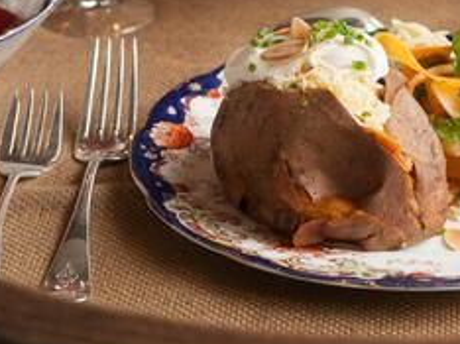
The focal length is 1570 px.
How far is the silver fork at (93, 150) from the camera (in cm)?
107.2
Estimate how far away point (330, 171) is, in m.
0.900
